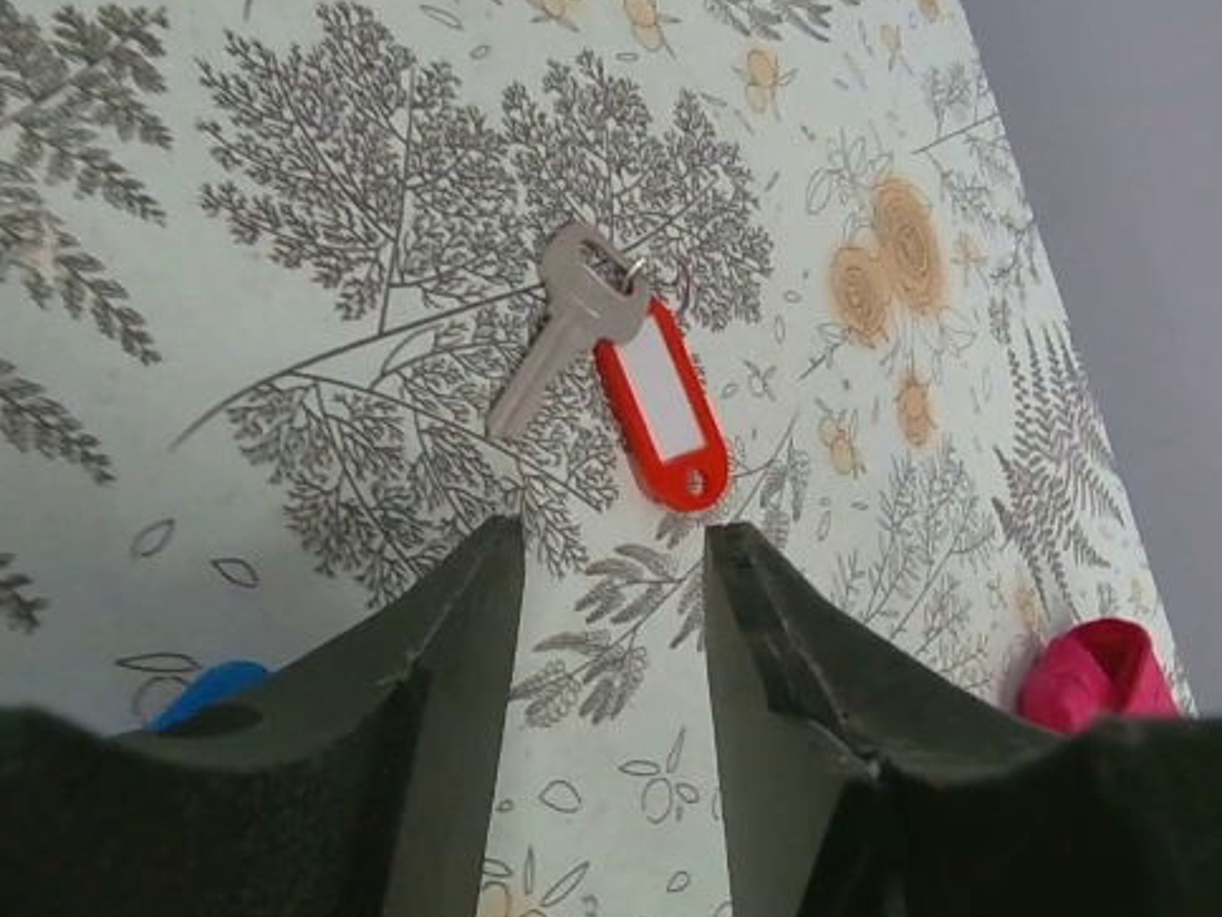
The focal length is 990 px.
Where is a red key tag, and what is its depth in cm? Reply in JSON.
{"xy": [652, 382], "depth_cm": 20.3}
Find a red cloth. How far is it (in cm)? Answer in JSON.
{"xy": [1094, 673], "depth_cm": 30.0}
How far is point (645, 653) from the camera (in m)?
0.191
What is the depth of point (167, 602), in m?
0.130
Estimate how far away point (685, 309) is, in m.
0.222
